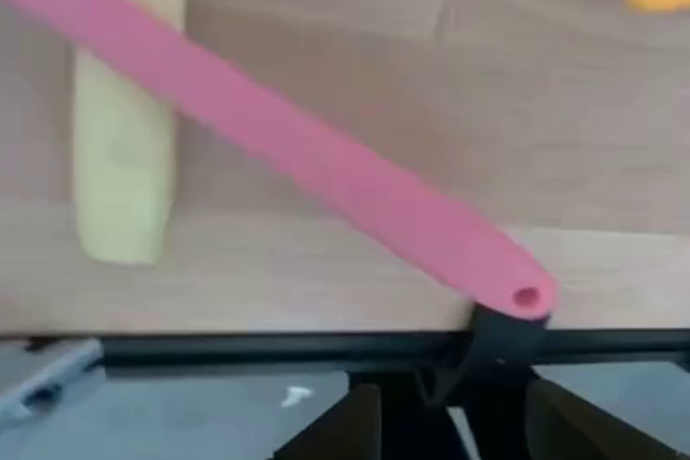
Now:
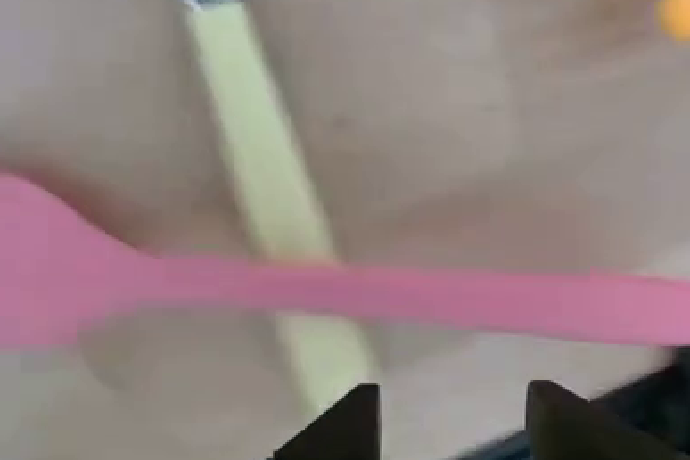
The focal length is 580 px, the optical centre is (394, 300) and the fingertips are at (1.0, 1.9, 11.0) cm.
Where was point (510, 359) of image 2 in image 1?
[321, 254]
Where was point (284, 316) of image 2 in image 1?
[88, 60]
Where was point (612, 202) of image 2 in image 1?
[486, 144]
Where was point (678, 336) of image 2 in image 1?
[491, 297]
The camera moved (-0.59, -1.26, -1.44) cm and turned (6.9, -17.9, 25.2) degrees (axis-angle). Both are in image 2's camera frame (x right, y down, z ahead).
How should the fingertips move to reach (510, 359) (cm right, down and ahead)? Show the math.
Same point in image 1: (321, 254)
Lens distortion: small
Corrected for the turn = (321, 254) rotated by (-6.9, 17.9, -25.2) degrees = (501, 318)
Disparity in y = 318 - 359 = -41 px
Pixels from centre = 318 - 300 = 18 px
Depth = (focal length × move down - pixels from centre × move ahead) / disparity = (580 × (-1.26) - 18 × (-1.44)) / (-41) = (-730.8 - (-25.92)) / (-41) = -704.88 / (-41) = 17.2 cm
Right of the camera = (x - centre x) × depth / focal length = (510 - 394) × 17.2 / 580 = 3.4 cm
Down from the camera = (y - centre y) × depth / focal length = (359 - 300) × 17.2 / 580 = 1.7 cm
Offset = (right, down, depth) - fingertips = (3.4, 1.7, 17.2) - (1.0, 1.9, 11.0) = (2.4, -0.2, 6.2) cm
Is that point where the fingertips would close? no
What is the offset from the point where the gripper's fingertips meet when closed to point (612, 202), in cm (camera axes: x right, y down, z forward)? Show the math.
Same point in image 1: (486, 144)
Lens distortion: small
Corrected for the turn = (486, 144) rotated by (-6.9, 17.9, -25.2) degrees = (608, 139)
Disparity in y = 139 - 202 = -63 px
Pixels from centre = 139 - 300 = -161 px
Depth = (focal length × move down - pixels from centre × move ahead) / disparity = (580 × (-1.26) - (-161) × (-1.44)) / (-63) = (-730.8 - 231.84) / (-63) = -962.64 / (-63) = 15.3 cm
Right of the camera = (x - centre x) × depth / focal length = (612 - 394) × 15.3 / 580 = 5.8 cm
Down from the camera = (y - centre y) × depth / focal length = (202 - 300) × 15.3 / 580 = -2.6 cm
Offset = (right, down, depth) - fingertips = (5.8, -2.6, 15.3) - (1.0, 1.9, 11.0) = (4.8, -4.5, 4.3) cm
Is that point where the fingertips would close? no
